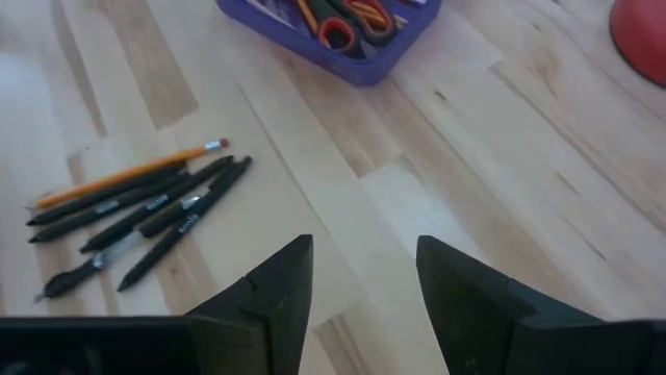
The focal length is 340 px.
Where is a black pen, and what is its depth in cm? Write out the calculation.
Position in the image: (223, 183)
Opposite edges: (121, 291), (249, 156)
Span in the image = sqrt((249 - 121)**2 + (291 - 156)**2) = 186 px
Physical span ~ 14.7 cm
Depth = focal length * physical span / span in the image = 340 * 14.7 / 186 = 26.9 cm
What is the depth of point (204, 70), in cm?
34.1
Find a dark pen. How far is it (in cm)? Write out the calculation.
Position in the image: (111, 234)
Opposite edges: (83, 252), (232, 159)
Span in the image = sqrt((232 - 83)**2 + (252 - 159)**2) = 176 px
Physical span ~ 14.4 cm
Depth = focal length * physical span / span in the image = 340 * 14.4 / 176 = 27.8 cm
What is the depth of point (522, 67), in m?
0.298
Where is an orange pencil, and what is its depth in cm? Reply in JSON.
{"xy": [213, 145], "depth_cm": 30.3}
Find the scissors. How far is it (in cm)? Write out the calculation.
Position in the image: (346, 21)
Opposite edges: (311, 29), (396, 29)
Span in the image = 396 - 311 = 85 px
Physical span ~ 8.0 cm
Depth = focal length * physical span / span in the image = 340 * 8.0 / 85 = 32.0 cm
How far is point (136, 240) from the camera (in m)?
0.278
